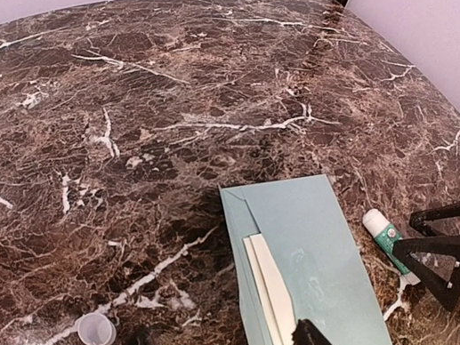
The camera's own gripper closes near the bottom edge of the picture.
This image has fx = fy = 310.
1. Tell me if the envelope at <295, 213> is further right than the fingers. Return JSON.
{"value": true}
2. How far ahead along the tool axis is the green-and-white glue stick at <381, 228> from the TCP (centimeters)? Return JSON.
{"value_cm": 15.5}
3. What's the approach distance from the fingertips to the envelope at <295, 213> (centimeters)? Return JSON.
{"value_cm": 16.8}
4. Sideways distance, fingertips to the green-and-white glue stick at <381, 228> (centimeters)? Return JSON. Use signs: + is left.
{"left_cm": -15.2}
